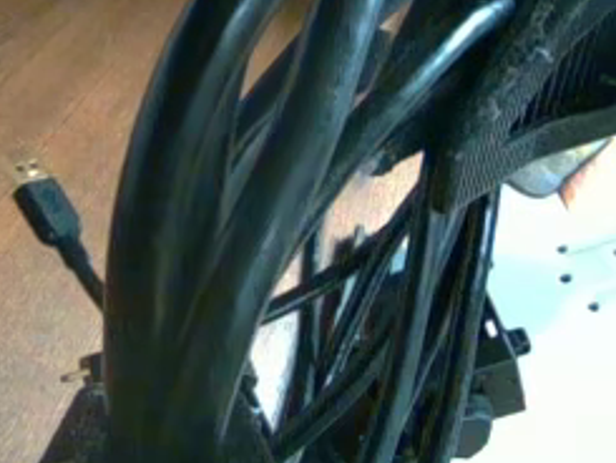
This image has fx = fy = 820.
1. Say the depth of point column 506, row 124. In millimetres, please. No need to be exact.
Around 143 mm.
2. Estimate the camera's range to point column 597, row 46. In millimetres, please. No need to be exact.
Around 167 mm.
3. From where this photo was taken, how far away is point column 144, row 313? In millimetres, please. No need to be exact.
Around 80 mm.
4. Camera-to-point column 28, row 235 range? In millimetres, please. No need to be exact.
Around 541 mm.
5. From where the camera is, is point column 551, row 149 the more distant one compared to point column 504, row 250? (yes/no)
No.
